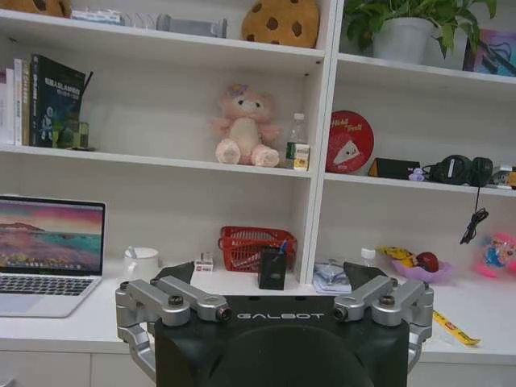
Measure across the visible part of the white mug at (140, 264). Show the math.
True span ≈ 8.2 cm
Edge pixels: (125, 264), (158, 264)
Span in pixels = 158 - 125 = 33 px
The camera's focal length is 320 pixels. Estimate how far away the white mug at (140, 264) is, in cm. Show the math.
Distance = focal length * true span / span in pixels = 320 * 8.2 / 33 = 79.5 cm
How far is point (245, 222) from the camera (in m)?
1.185
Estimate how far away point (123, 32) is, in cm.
84.7
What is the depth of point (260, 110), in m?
1.043
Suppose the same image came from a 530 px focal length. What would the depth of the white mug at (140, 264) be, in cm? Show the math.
Distance = focal length * true span / span in pixels = 530 * 8.2 / 33 = 131.7 cm
